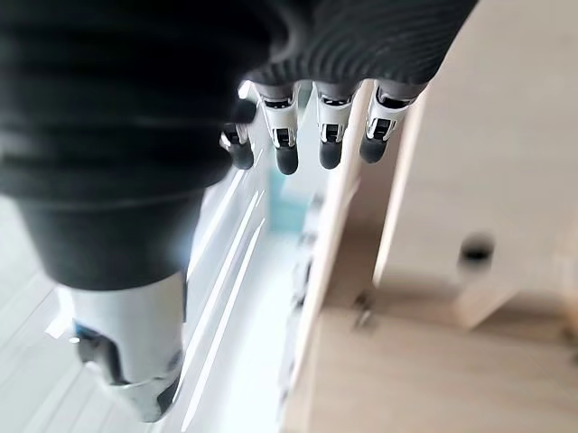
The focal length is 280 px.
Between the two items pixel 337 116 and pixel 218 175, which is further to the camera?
pixel 337 116

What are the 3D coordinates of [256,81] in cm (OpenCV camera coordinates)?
(-0.6, -4.8, 9.1)

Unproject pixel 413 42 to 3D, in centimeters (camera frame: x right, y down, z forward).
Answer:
(3.2, -4.4, 6.6)

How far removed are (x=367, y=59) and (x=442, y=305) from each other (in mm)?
783

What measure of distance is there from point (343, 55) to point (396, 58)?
0.53 inches

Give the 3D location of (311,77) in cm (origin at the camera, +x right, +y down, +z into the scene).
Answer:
(1.1, -4.5, 8.3)

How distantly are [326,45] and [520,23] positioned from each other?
33.3cm

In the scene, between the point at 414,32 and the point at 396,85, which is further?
the point at 396,85

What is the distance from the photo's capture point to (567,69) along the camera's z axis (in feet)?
0.929

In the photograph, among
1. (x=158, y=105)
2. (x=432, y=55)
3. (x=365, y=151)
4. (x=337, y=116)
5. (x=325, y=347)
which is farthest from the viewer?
(x=325, y=347)

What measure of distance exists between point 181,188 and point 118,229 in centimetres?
1.4

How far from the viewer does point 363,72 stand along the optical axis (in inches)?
3.11

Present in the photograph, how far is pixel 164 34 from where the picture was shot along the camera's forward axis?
0.044 meters

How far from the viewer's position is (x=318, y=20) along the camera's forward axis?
0.060 meters

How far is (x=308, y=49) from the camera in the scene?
0.232 feet

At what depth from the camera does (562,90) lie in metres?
0.298

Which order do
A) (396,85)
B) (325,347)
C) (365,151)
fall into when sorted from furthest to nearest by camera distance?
(325,347)
(365,151)
(396,85)

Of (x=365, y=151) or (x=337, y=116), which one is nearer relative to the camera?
(x=337, y=116)

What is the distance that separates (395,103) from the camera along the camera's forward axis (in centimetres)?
12.1

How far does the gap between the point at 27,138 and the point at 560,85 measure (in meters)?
0.444

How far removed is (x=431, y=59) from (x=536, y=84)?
343 millimetres

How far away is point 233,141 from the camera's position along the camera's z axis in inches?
6.80

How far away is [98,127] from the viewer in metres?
0.046
